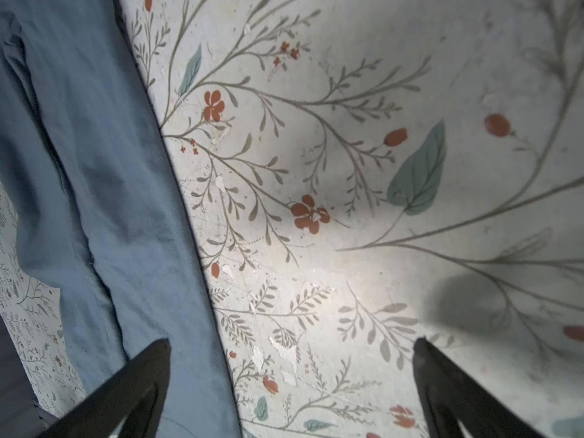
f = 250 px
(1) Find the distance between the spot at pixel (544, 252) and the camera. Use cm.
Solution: 8.2
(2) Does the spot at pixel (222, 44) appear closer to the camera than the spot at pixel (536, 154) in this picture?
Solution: no
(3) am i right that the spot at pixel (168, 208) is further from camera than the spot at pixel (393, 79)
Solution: yes
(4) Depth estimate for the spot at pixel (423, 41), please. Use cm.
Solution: 8.3
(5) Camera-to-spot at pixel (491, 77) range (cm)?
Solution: 7.7
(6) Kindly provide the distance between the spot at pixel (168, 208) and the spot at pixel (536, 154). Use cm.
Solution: 17.8
